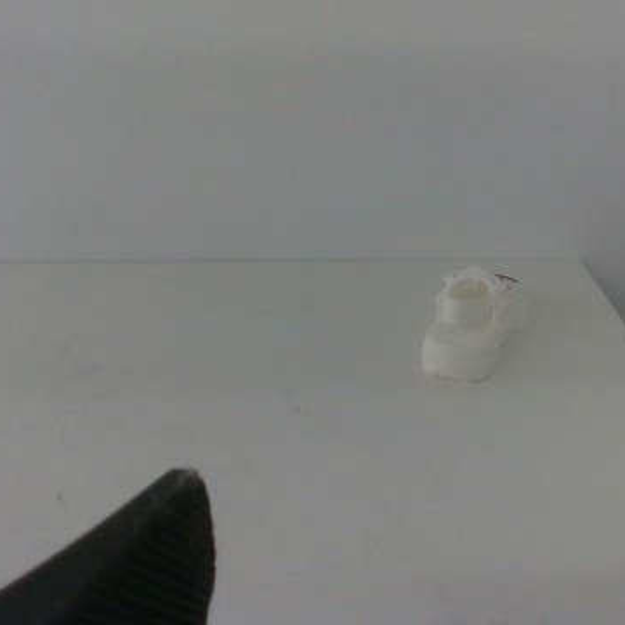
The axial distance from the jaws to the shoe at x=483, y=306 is 36.6 cm.
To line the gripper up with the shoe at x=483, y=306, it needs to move 3.9 cm to the right.
